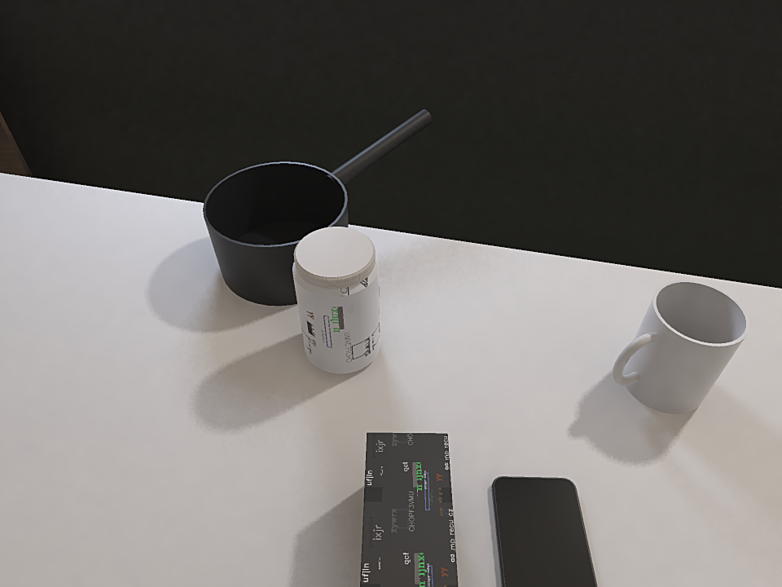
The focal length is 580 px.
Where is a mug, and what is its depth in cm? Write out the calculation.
Pixel: (678, 358)
Endpoints: (641, 402), (717, 288)
Size in pixels = √((717 − 641)² + (402 − 288)²) = 137 px
Real size ≈ 13.4 cm
Depth = focal length × real size ÷ size in pixels = 580 × 13.4 ÷ 137 = 56.7 cm
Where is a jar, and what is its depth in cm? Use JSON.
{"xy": [338, 298], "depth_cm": 53.6}
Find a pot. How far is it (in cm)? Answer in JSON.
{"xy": [283, 215], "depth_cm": 80.0}
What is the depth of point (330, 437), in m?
0.57
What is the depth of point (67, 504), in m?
0.52
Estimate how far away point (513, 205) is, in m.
1.08
